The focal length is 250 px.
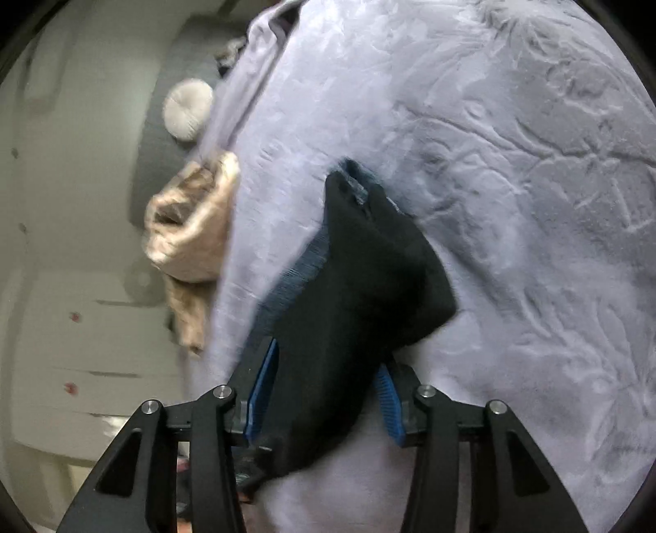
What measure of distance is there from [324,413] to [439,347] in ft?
0.246

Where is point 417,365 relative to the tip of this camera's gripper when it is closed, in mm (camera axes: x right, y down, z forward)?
(45, 5, -19)

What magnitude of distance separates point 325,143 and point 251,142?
26.0 cm

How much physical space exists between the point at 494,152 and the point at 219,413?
15.0 centimetres

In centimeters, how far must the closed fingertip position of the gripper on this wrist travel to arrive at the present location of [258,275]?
17.4

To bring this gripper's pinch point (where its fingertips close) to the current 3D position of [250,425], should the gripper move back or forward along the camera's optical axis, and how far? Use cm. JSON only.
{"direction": "back", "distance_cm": 6.3}

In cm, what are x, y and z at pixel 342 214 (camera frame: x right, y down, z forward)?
(1.0, -3.3, 12.2)

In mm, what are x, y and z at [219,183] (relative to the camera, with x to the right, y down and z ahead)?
(-193, -181, 420)

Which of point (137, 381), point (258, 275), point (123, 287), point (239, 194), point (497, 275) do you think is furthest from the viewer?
point (123, 287)

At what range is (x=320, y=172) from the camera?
0.197 m

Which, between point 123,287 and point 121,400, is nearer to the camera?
point 121,400

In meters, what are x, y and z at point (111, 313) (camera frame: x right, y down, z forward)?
(-2.014, 0.315, 1.776)

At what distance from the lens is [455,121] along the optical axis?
0.099 metres

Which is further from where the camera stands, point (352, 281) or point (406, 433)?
point (352, 281)

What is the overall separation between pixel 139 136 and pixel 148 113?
188 mm

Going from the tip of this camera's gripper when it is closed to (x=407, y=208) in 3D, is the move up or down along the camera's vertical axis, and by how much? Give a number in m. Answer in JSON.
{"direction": "up", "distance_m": 0.076}

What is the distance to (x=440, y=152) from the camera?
0.359ft

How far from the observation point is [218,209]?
0.385 meters

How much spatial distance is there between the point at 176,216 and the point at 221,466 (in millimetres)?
431

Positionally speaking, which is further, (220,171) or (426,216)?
(220,171)

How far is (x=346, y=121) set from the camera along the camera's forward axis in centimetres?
17.4

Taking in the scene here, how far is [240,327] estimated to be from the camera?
320 millimetres

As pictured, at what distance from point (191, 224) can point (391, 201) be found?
34.3cm

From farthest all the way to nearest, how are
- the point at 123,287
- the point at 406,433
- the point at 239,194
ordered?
1. the point at 123,287
2. the point at 239,194
3. the point at 406,433

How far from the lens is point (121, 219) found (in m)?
1.536

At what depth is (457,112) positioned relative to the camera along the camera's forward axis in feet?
0.315

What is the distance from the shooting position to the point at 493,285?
0.085m
